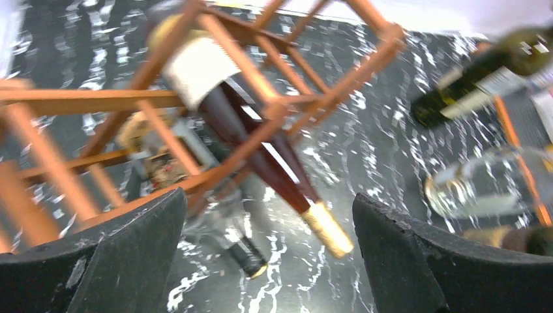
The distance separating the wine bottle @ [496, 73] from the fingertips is forty-three centimetres.
